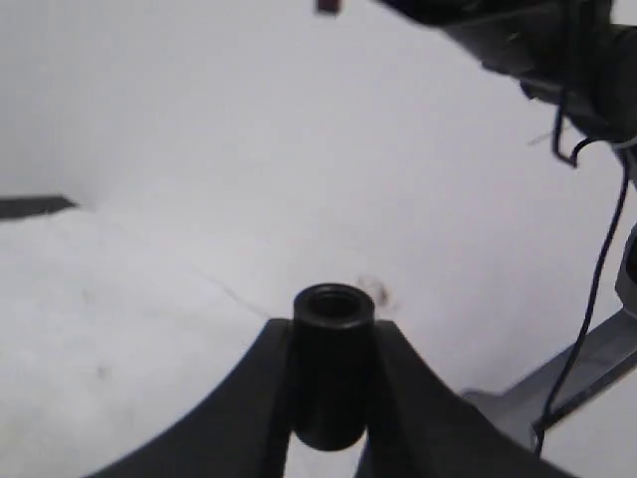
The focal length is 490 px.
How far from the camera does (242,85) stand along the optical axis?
726 millimetres

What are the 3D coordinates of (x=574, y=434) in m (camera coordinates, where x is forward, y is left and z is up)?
(0.657, -0.338, -0.287)

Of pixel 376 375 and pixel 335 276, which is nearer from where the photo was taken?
pixel 376 375

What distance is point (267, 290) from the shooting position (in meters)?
0.799

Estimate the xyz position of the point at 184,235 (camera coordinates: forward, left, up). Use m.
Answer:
(0.818, 0.224, -0.030)

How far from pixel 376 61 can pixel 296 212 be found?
24.9 cm

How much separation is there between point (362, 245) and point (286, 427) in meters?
0.635

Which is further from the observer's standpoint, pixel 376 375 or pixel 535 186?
pixel 535 186

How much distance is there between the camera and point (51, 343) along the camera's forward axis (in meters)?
0.474

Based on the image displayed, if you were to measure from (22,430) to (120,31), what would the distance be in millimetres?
600

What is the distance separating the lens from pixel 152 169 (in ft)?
2.650

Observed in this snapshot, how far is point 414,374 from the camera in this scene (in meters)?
0.089

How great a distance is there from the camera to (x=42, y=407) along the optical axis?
1.332 ft

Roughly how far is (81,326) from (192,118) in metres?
0.368

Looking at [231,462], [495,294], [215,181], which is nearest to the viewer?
[231,462]

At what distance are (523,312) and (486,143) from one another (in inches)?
9.60

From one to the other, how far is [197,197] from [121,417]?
1.354ft

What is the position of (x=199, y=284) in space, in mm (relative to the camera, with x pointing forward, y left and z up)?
(734, 179, -100)

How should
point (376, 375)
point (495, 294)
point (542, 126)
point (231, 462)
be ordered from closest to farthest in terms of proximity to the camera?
1. point (231, 462)
2. point (376, 375)
3. point (542, 126)
4. point (495, 294)

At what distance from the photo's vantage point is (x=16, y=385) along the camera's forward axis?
1.347 feet

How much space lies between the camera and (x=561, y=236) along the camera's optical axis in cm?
65.2

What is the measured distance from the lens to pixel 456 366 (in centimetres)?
74.3

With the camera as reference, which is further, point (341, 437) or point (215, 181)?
point (215, 181)
